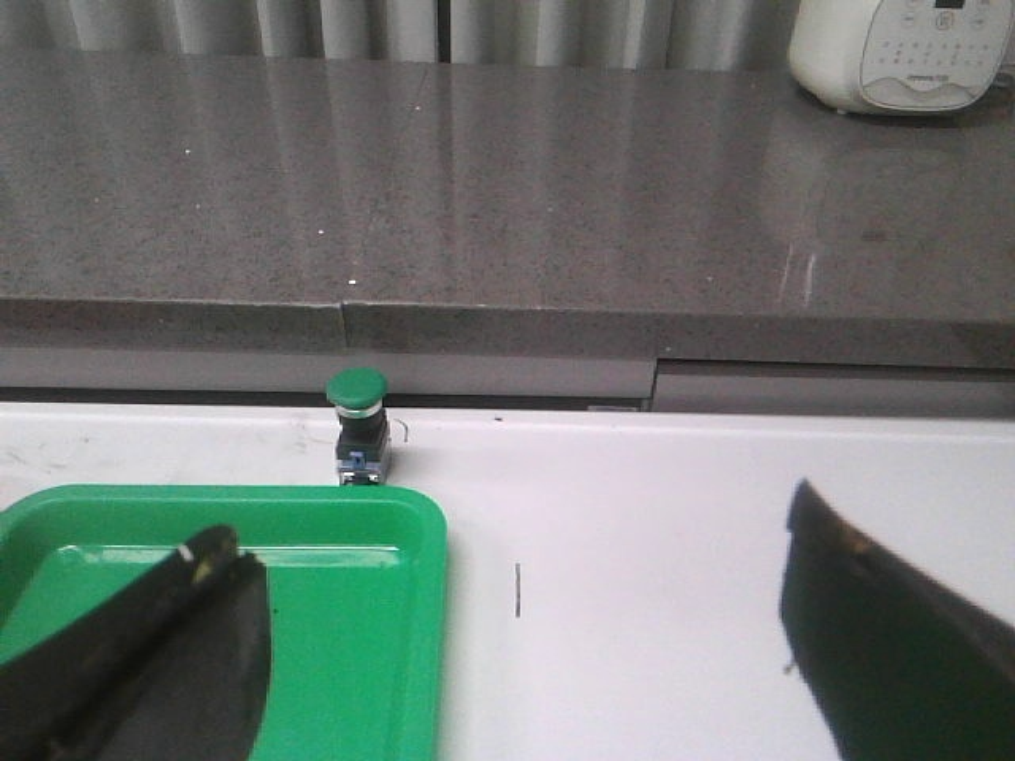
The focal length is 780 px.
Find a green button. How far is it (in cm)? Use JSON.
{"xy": [357, 387], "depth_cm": 48.8}
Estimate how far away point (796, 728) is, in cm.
39.1
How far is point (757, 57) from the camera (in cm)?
106.1
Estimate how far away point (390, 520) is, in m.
0.470
